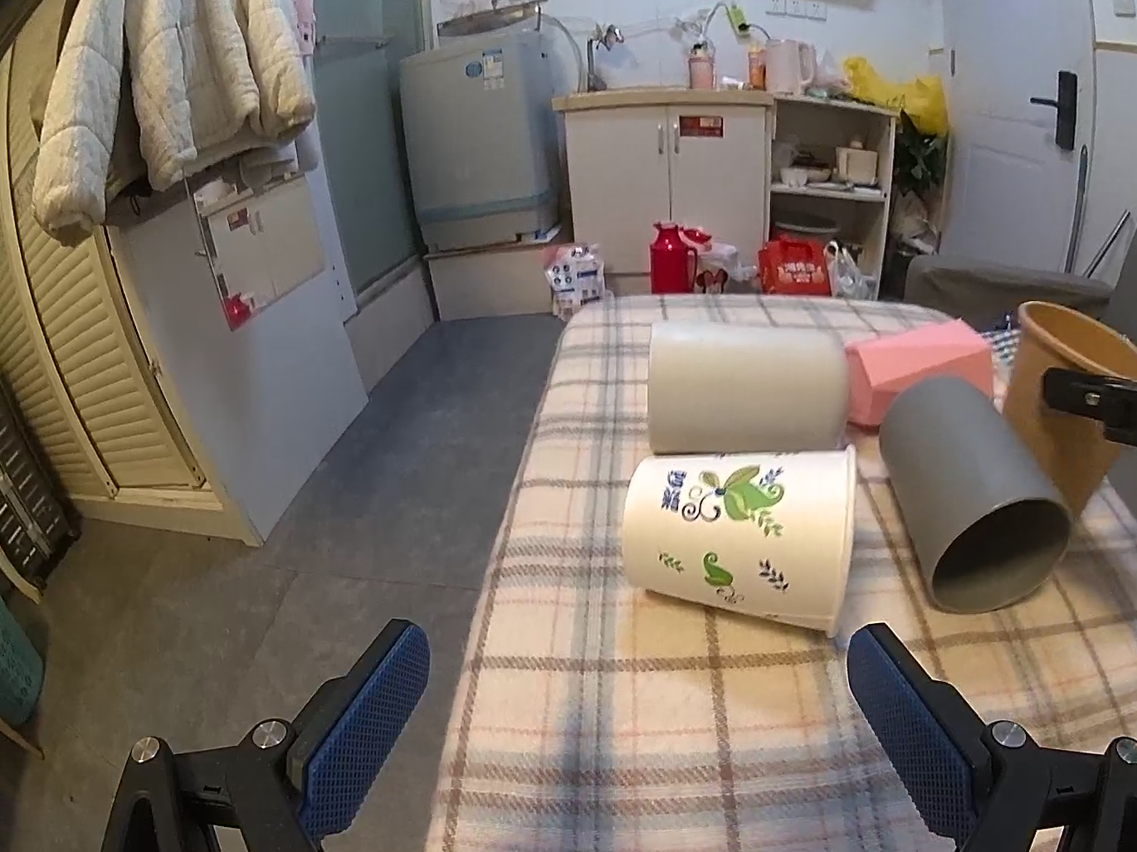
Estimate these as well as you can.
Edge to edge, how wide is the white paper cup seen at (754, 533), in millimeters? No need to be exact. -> 57 mm
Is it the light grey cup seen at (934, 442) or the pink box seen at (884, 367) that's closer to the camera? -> the light grey cup
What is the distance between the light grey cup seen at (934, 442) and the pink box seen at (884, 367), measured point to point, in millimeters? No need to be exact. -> 87 mm
